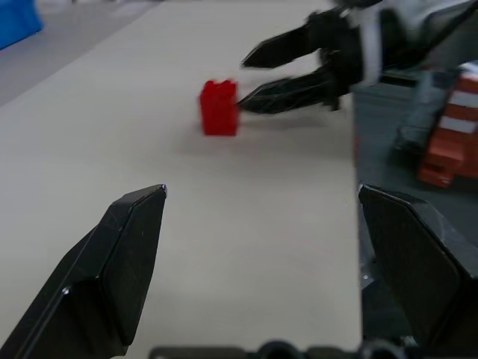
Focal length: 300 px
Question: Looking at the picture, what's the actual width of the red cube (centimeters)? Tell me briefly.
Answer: The red cube is roughly 3.2 cm across.

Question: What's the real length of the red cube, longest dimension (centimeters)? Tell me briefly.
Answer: In the real world, the longest dimension of the red cube is about 4.7 cm.

